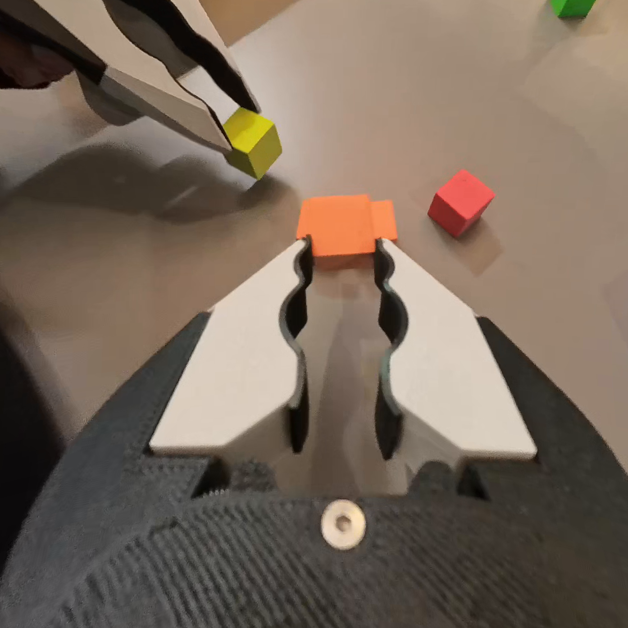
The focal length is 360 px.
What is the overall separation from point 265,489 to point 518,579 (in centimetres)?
3.6

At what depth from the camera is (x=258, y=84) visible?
0.853ft

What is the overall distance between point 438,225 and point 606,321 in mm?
110

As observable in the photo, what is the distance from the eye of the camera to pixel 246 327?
0.300ft

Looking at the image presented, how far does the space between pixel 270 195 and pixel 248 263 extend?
50 millimetres

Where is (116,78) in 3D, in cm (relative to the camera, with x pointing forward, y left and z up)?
(15.6, 8.6, 10.4)

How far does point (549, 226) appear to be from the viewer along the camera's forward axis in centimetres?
21.3

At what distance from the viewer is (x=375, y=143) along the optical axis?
9.39 inches

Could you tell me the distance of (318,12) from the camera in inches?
10.77

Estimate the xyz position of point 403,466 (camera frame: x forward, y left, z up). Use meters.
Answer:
(0.191, -0.047, -0.075)

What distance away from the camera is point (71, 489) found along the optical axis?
65 millimetres

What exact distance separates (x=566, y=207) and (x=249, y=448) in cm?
24.5

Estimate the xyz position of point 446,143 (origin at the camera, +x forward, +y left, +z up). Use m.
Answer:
(0.234, -0.093, 0.120)

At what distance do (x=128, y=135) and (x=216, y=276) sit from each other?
0.130m

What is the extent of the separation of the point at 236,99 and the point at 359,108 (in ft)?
0.308

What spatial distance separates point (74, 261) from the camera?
0.236m

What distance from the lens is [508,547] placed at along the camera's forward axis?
0.050 m

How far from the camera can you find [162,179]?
246 mm
